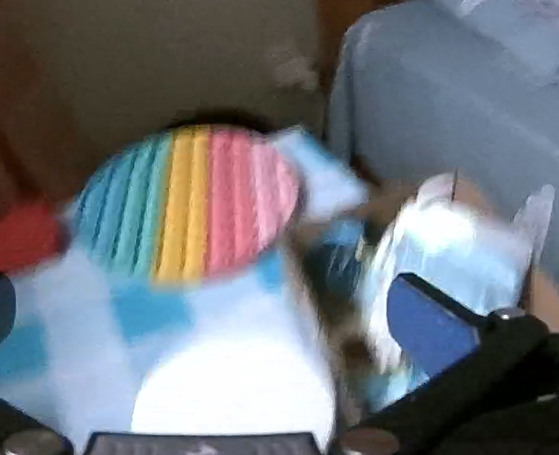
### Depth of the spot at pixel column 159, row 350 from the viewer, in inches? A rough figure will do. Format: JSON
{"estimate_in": 15}

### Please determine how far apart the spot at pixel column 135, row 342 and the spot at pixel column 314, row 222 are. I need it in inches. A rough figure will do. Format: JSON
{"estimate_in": 6}

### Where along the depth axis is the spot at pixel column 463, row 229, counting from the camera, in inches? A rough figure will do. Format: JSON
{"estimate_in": 12}

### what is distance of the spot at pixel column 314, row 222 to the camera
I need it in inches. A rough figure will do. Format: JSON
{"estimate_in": 15}

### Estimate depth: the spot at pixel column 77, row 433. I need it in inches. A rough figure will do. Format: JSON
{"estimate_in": 13}

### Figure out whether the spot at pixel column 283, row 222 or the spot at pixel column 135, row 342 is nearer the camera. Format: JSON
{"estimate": "spot at pixel column 135, row 342"}

